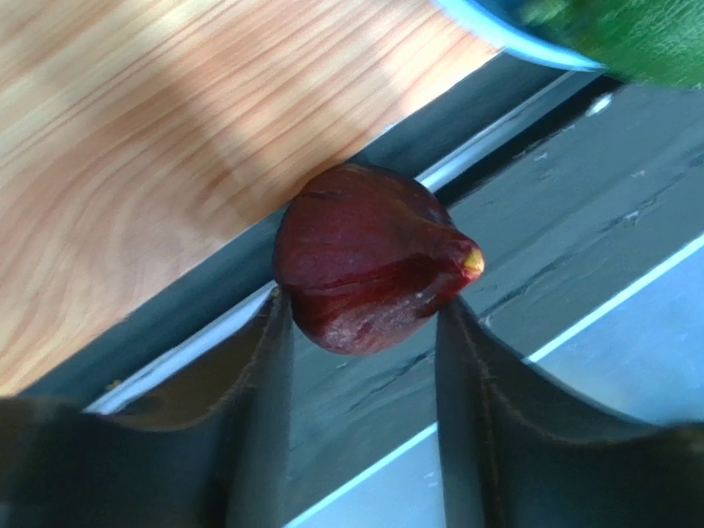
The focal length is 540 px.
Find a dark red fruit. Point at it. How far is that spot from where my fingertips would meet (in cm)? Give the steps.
Where the fingertips would meet: pixel (369, 303), depth ≈ 14.9 cm
Dark red fruit: pixel (377, 261), depth ≈ 12.7 cm
Forward = object depth - fingertip depth = 12.7 - 14.9 = -2.2 cm
Right of the fingertips ≈ 0.2 cm
Down from the fingertips ≈ -1.3 cm
Total distance = sqrt(forward^2 + right^2 + down^2) = sqrt((-2.2)^2 + 0.2^2 + (-1.3)^2) = 2.6 cm
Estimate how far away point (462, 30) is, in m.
0.138
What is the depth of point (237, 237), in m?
0.151
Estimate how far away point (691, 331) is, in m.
0.333
